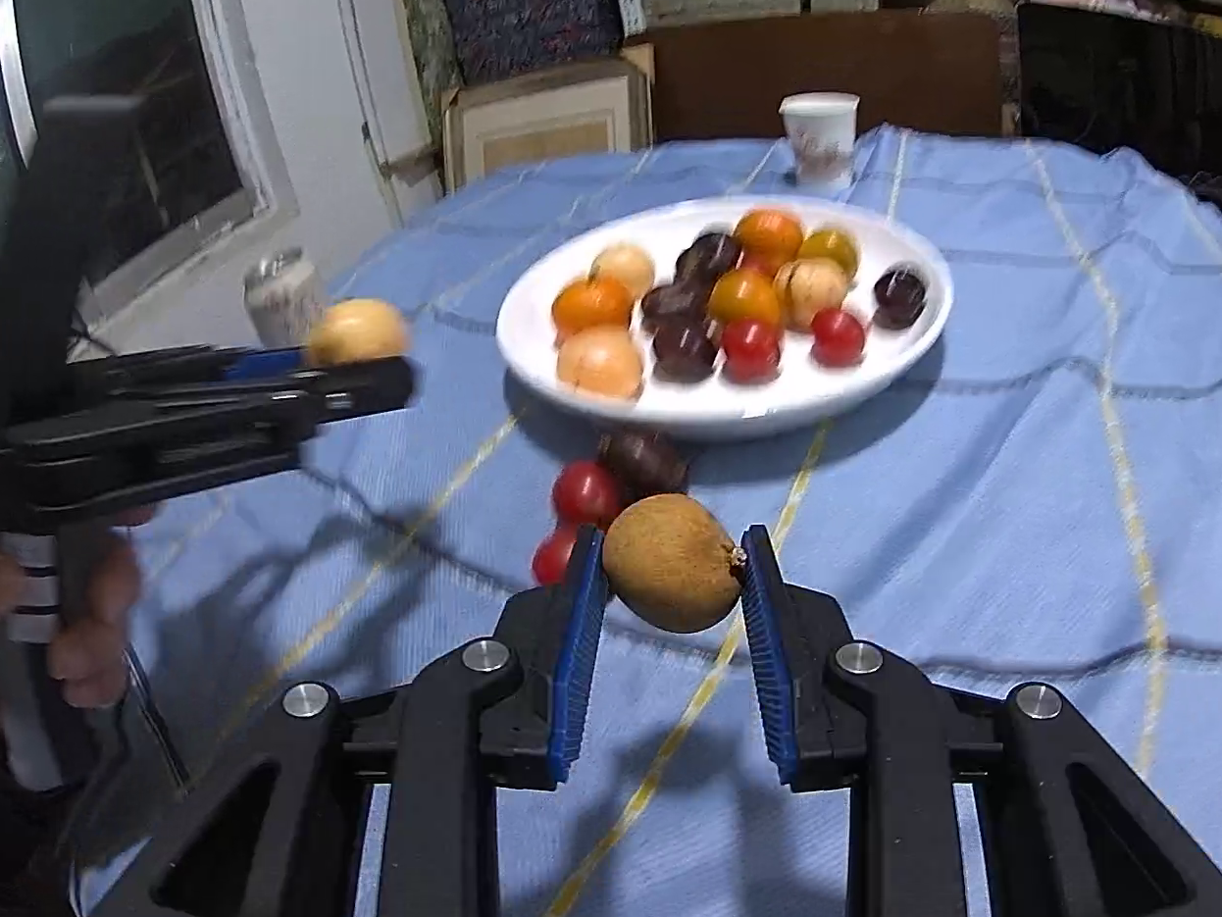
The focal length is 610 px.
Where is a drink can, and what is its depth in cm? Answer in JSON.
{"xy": [286, 300], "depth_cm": 36.5}
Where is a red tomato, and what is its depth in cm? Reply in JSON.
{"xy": [749, 344], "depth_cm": 28.6}
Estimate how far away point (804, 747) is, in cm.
6.1
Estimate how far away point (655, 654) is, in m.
0.194
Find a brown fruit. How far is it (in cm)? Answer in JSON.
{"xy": [668, 556], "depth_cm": 11.2}
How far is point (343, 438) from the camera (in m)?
0.328
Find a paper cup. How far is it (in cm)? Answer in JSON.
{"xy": [820, 123], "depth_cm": 49.8}
